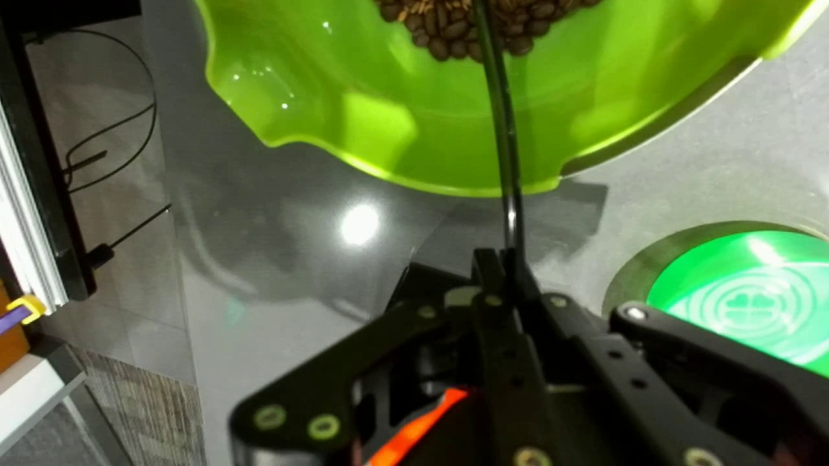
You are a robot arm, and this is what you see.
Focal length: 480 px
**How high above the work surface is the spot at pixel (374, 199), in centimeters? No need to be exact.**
approximately 0 centimeters

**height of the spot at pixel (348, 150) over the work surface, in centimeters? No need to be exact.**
approximately 9 centimeters

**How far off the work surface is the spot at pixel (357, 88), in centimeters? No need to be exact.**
approximately 5 centimeters

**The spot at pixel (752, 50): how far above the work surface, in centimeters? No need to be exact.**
approximately 9 centimeters

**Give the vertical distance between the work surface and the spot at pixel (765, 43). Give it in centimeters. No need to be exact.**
approximately 9 centimeters

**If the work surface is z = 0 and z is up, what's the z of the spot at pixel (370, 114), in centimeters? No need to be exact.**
approximately 6 centimeters

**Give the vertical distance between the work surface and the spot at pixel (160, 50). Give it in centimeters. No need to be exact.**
approximately 0 centimeters

